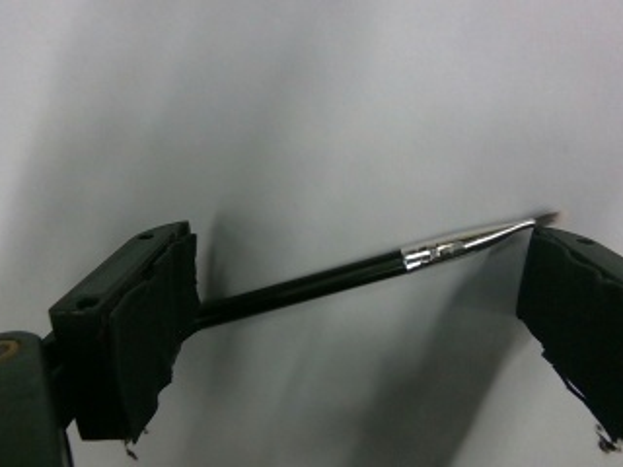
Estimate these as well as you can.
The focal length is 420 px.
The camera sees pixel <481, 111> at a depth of 95 mm.
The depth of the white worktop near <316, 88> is 98 mm.
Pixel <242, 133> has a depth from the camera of 101 mm.
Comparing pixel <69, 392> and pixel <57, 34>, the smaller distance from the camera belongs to pixel <69, 392>.
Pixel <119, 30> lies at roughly 101 mm from the camera.
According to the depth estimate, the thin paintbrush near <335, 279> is 101 mm from the camera.
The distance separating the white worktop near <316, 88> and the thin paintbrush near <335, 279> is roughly 45 mm.
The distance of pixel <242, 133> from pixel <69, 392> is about 64 mm.
